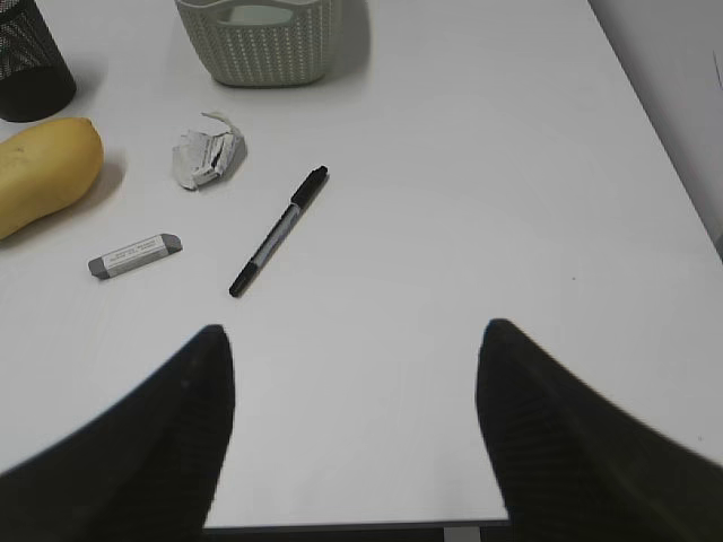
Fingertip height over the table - 22.2 centimeters
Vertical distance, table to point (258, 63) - 3.2 centimeters
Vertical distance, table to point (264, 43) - 5.4 centimeters
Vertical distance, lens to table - 33.4 centimeters
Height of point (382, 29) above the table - 0.0 centimeters
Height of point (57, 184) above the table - 3.3 centimeters
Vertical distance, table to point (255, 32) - 6.6 centimeters
